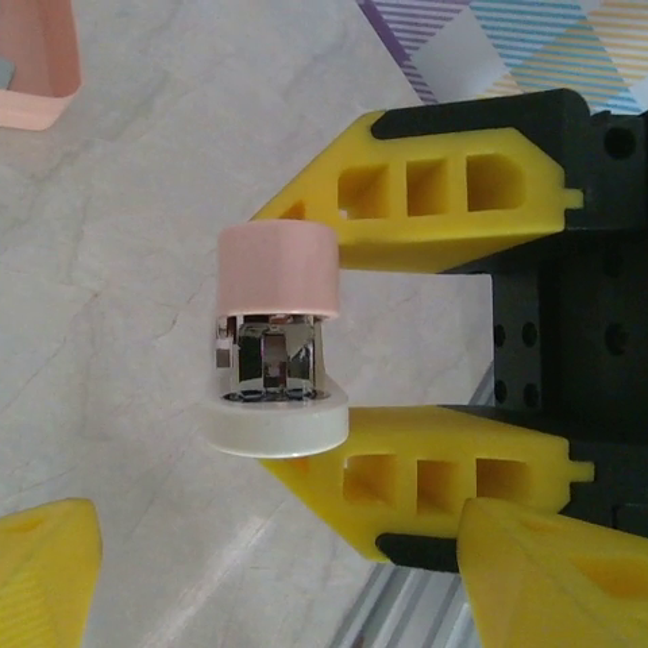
The stapler at 276,348 sits 1.2 inches from the gripper's fingertips.
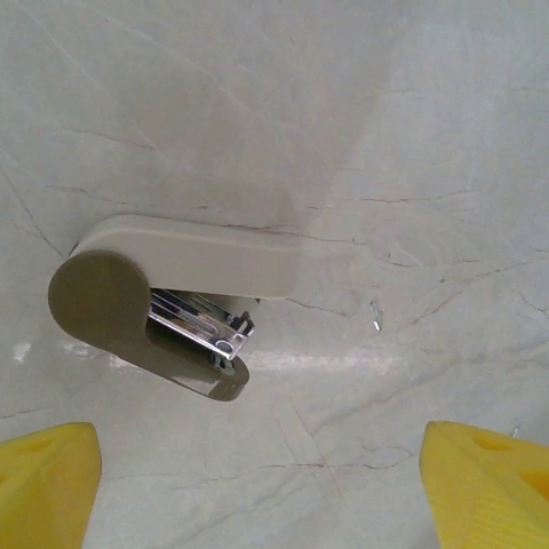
The tiny metal scrap at 375,315 sits 3.4 inches from the gripper's fingertips.
